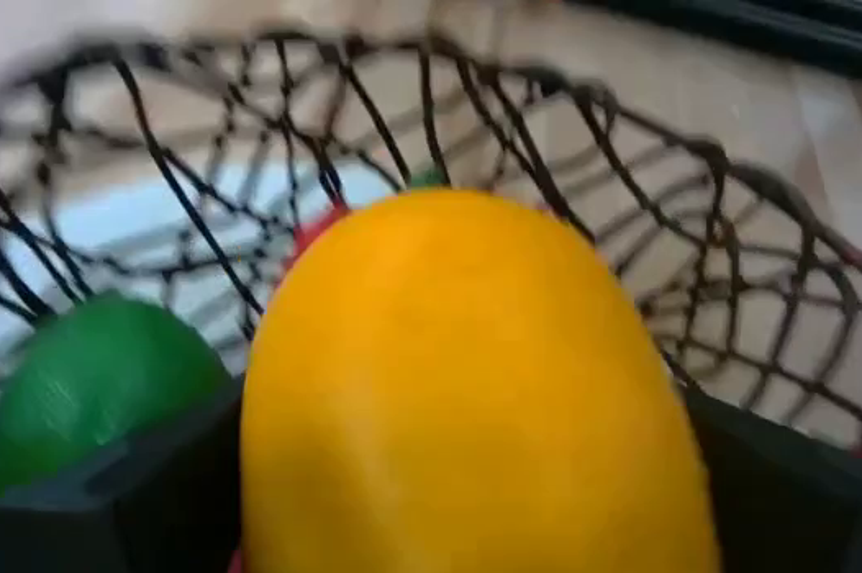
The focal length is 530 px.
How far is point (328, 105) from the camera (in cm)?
34.1
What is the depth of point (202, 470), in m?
0.076
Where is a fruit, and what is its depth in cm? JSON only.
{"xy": [469, 449], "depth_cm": 6.8}
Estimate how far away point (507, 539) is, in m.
0.065
